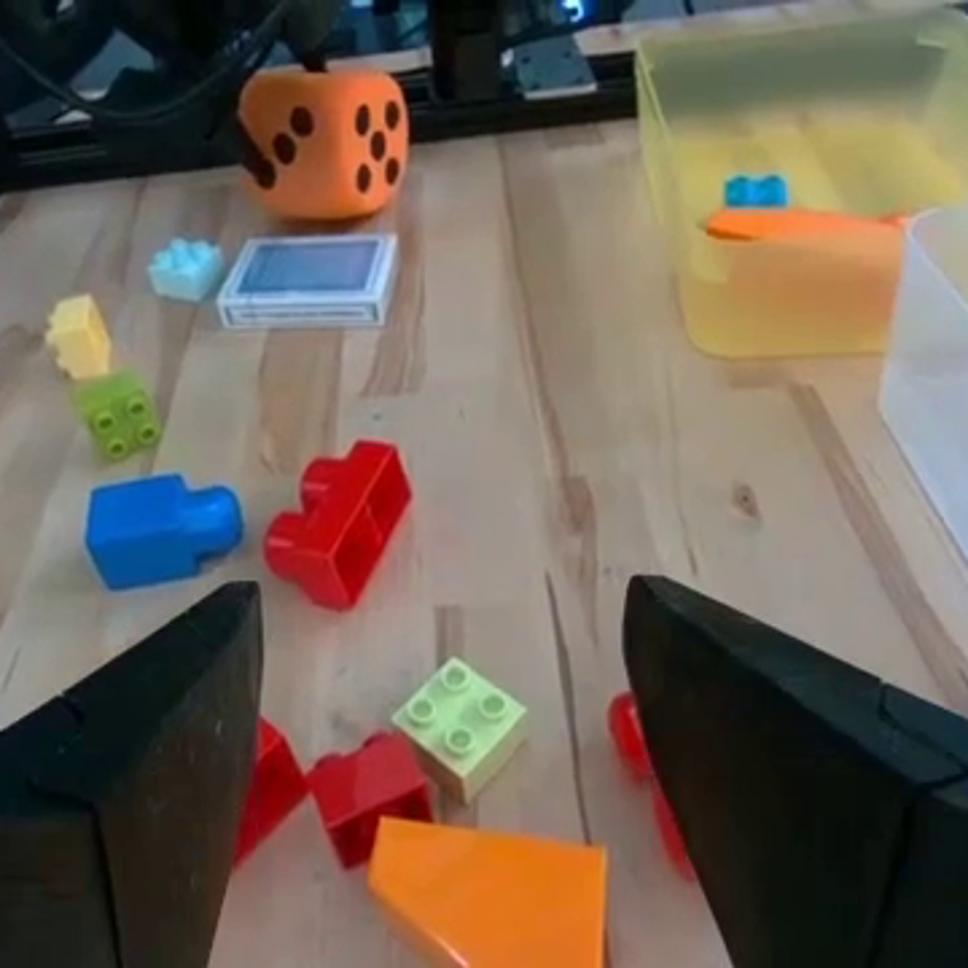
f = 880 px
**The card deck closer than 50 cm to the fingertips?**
Yes.

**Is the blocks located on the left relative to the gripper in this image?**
Yes.

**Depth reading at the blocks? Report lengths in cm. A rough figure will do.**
It's 33 cm away.

